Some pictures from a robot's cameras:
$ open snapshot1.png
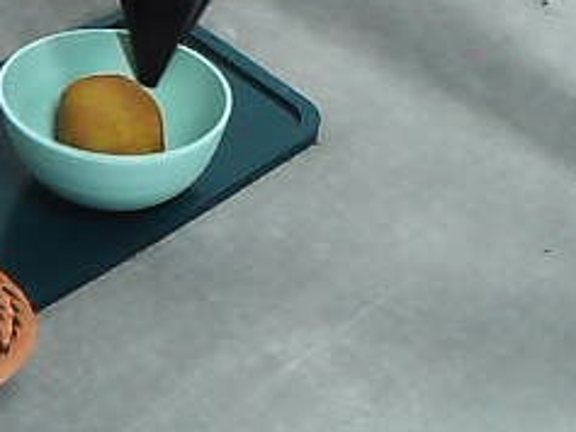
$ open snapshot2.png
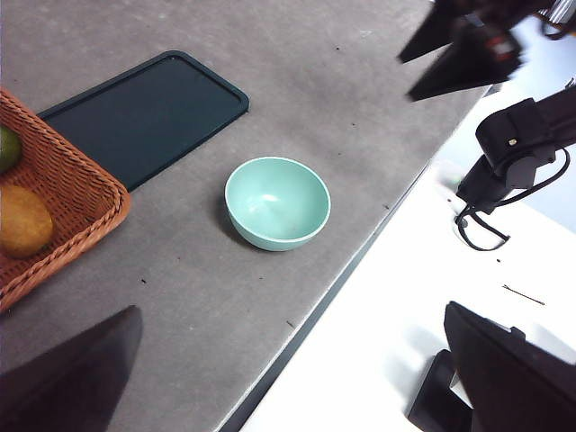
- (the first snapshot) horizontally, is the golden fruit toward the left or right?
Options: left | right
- left
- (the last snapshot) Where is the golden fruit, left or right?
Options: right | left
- left
